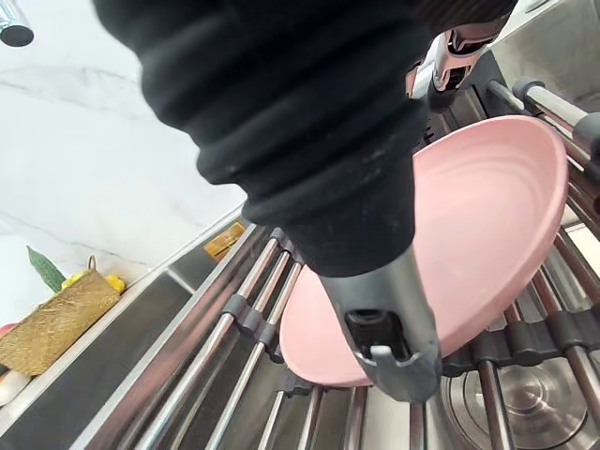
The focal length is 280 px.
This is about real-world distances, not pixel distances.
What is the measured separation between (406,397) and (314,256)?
58 mm

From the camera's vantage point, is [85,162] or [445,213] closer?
[445,213]

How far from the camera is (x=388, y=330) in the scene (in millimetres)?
69

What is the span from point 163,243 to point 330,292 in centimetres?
59.1

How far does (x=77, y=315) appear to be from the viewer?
47.6cm

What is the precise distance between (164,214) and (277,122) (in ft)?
1.889

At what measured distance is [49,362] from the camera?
427 millimetres

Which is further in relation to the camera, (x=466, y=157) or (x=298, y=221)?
(x=466, y=157)

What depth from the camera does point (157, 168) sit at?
1.718 feet

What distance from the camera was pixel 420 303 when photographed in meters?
0.067

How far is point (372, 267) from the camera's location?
0.060m

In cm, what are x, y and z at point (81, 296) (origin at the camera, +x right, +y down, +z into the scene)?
(-36.8, 10.5, 49.2)

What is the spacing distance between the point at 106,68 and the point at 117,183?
0.199 meters

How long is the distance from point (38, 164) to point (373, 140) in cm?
77.5

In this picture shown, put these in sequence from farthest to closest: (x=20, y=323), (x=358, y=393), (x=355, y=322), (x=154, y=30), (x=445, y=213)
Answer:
1. (x=20, y=323)
2. (x=445, y=213)
3. (x=358, y=393)
4. (x=355, y=322)
5. (x=154, y=30)

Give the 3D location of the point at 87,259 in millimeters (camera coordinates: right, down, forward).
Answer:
(-486, 54, 672)

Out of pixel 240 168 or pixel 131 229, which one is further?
pixel 131 229

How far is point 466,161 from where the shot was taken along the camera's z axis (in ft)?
0.679

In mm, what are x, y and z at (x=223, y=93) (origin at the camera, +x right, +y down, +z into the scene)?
(-11, -22, 44)

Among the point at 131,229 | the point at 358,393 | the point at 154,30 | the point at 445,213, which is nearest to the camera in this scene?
the point at 154,30

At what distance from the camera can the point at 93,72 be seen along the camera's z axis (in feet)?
1.549

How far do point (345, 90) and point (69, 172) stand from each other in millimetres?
712

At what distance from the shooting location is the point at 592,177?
125 mm
